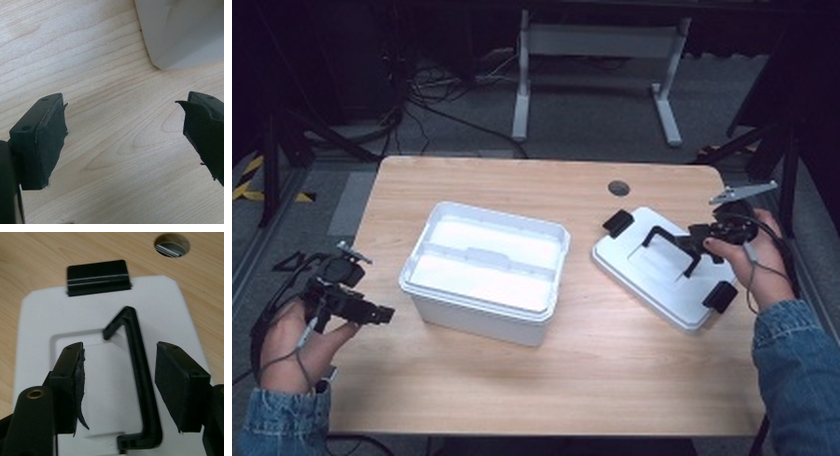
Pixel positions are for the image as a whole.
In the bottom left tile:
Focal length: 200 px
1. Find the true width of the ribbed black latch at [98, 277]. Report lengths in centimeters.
3.4 centimeters.
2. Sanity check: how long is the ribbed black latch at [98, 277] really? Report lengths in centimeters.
6.5 centimeters.
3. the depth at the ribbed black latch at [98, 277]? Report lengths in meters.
0.214 meters.
